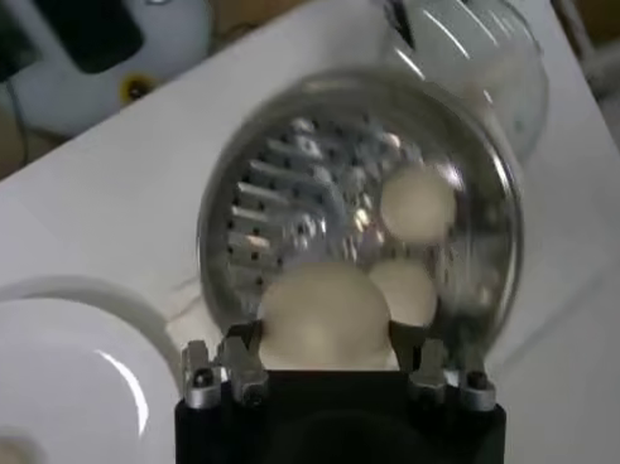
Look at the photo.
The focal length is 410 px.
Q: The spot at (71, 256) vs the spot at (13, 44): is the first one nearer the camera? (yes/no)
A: Yes.
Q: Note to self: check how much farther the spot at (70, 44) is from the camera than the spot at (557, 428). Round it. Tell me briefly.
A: The front-to-back separation from the spot at (557, 428) back to the spot at (70, 44) is 15 in.
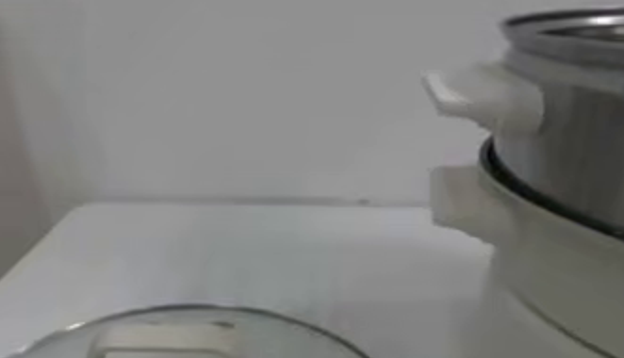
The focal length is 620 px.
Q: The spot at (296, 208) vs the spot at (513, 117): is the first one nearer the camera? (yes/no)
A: No.
